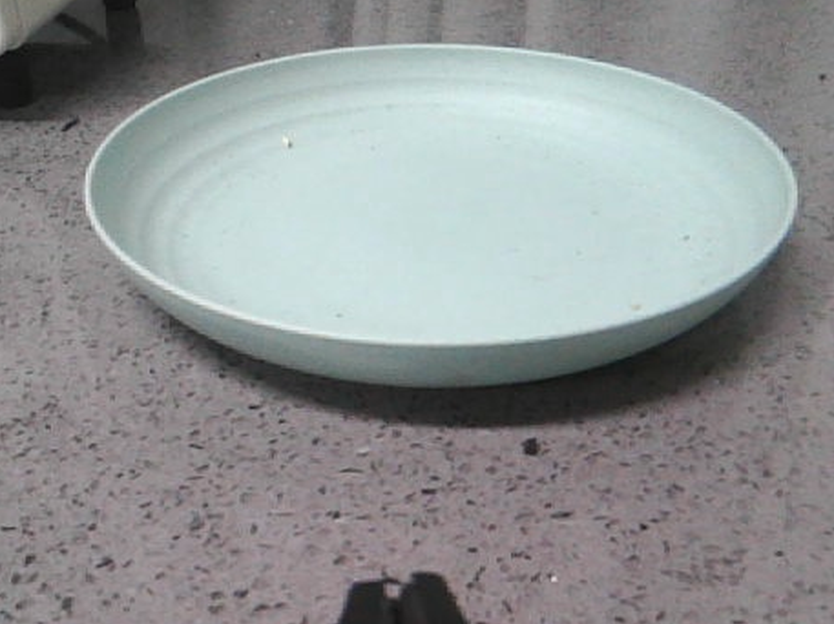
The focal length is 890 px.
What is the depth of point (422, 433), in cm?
20.6
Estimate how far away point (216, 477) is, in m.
0.195
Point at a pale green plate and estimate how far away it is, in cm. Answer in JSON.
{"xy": [407, 212], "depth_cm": 28.5}
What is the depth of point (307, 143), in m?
0.324
